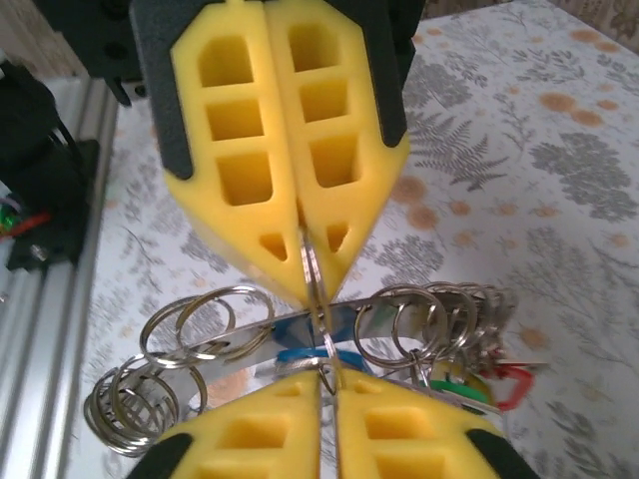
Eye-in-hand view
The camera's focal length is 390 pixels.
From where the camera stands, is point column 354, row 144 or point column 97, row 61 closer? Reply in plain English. In the comparison between point column 354, row 144 and point column 97, row 61, the closer to the camera is point column 354, row 144.
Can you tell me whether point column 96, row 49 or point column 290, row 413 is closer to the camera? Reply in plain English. Depth-wise, of point column 96, row 49 and point column 290, row 413, the nearer is point column 290, row 413.
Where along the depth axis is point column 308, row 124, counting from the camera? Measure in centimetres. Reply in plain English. The estimated depth of point column 308, row 124 from the camera is 8 cm.
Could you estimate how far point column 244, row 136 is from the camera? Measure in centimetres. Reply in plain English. In this image, the depth of point column 244, row 136 is roughly 8 cm.
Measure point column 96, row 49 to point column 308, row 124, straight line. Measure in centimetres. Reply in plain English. The estimated distance from point column 308, row 124 to point column 96, row 49 is 7 cm.
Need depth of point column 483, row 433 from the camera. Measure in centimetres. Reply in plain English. From where the picture was taken, point column 483, row 433 is about 6 cm away.
